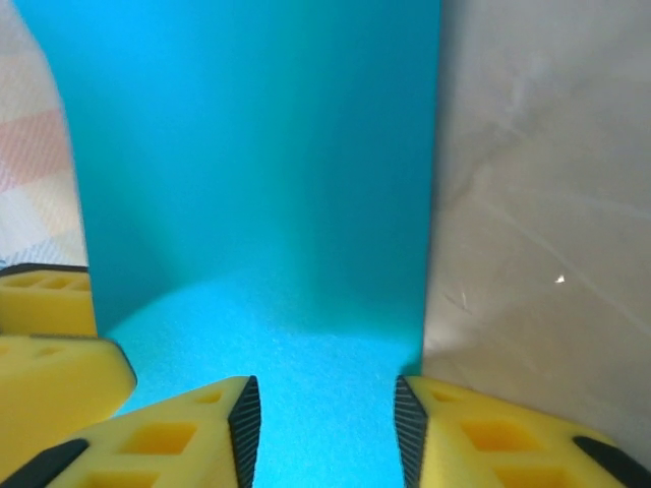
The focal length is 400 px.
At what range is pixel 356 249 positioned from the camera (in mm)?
78

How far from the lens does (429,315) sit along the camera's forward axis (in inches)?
3.08

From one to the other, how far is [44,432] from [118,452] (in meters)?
0.040

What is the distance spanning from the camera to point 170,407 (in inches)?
2.92

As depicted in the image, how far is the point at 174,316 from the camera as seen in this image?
0.114 m

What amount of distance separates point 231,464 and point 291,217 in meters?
0.047

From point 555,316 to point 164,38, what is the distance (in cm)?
8.7

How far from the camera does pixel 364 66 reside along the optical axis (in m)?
0.060

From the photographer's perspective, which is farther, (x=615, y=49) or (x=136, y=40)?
(x=136, y=40)

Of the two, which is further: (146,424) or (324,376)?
(324,376)

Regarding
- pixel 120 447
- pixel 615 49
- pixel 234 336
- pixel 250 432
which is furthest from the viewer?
pixel 234 336

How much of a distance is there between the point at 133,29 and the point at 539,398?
0.348 ft

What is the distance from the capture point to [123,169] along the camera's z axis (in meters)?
0.099

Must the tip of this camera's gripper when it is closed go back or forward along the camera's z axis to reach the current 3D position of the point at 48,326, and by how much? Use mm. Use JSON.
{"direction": "forward", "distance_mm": 32}

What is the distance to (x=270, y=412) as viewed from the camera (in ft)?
0.384

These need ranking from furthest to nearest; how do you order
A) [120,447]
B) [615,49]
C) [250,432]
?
1. [250,432]
2. [120,447]
3. [615,49]

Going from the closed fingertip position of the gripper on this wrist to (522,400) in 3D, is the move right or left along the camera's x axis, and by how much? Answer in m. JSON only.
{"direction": "right", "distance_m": 0.036}

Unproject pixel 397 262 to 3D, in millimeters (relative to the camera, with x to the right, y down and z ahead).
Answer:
(14, 3, 75)

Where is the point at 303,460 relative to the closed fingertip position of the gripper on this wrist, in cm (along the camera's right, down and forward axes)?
(-0.7, 3.0, 2.8)

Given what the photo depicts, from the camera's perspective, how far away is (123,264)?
0.367 feet

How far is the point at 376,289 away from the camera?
80 millimetres

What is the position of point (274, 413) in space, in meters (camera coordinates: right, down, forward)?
(-0.014, 0.049, 0.117)

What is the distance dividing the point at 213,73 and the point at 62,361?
7.1 centimetres

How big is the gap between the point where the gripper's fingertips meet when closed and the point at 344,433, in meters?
0.023

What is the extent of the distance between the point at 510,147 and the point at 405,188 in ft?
0.058

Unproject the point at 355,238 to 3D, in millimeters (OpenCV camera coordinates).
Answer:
(7, -1, 77)
